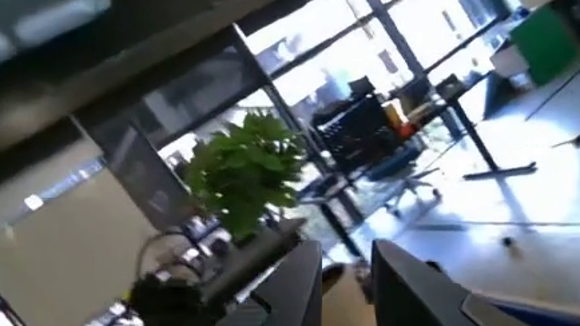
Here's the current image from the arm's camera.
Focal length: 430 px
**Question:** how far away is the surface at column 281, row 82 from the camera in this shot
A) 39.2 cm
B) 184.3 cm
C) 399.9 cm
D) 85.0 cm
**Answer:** C)

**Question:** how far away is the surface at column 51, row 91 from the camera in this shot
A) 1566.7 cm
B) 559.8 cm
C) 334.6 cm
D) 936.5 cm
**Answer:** C)

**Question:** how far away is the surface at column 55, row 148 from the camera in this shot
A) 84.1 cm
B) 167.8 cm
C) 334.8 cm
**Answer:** C)

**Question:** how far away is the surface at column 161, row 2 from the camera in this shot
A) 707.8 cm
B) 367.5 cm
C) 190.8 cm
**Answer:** B)

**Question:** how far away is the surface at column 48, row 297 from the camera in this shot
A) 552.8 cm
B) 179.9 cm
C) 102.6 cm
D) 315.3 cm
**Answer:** D)

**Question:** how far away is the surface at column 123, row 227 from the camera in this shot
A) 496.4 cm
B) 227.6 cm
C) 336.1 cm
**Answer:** C)

